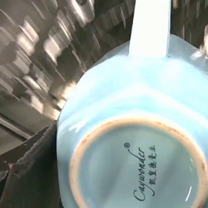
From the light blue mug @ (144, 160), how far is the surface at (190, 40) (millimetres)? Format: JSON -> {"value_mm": 269}
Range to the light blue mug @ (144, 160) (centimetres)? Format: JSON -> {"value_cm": 9.6}
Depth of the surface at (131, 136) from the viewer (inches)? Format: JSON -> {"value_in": 3.7}
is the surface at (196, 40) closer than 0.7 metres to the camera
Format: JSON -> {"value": true}
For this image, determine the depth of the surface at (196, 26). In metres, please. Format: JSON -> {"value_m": 0.330}
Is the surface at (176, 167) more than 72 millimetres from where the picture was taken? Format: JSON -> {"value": true}
